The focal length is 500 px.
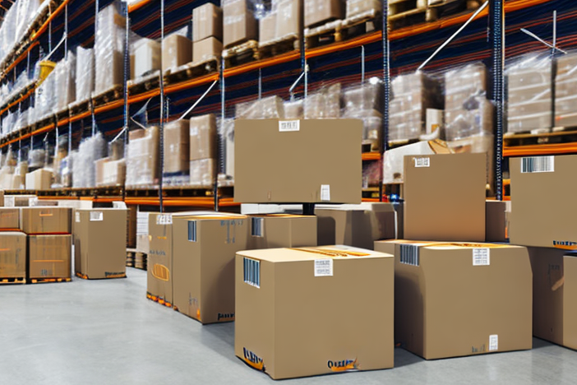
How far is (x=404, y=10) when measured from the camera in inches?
137

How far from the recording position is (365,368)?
205 cm

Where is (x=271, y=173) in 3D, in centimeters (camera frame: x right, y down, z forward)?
(-9, -10, 268)

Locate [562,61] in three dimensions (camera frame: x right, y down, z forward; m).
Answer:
(1.54, -0.74, 2.75)

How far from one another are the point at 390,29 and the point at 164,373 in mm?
2729

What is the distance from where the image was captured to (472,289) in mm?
2231

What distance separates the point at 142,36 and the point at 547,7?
4.87 m

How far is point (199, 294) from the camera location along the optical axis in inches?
113

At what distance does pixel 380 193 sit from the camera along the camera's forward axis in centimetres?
360

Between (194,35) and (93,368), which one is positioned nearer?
(93,368)

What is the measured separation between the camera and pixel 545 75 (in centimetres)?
279

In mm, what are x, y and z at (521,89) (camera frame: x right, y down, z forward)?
(1372, -607, 2882)

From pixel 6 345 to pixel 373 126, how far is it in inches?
102

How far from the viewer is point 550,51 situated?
2946mm

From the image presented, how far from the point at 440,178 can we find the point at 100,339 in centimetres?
194

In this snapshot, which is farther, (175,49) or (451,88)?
(175,49)

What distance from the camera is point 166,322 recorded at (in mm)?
2939

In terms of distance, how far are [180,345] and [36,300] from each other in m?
1.67

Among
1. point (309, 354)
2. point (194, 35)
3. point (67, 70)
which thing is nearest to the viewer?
point (309, 354)

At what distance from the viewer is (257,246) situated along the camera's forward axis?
2798 millimetres

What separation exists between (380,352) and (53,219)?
11.0 ft

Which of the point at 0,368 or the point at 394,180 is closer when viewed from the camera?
the point at 0,368

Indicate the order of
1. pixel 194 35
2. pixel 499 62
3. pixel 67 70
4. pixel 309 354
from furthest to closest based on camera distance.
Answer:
pixel 67 70 > pixel 194 35 > pixel 499 62 > pixel 309 354
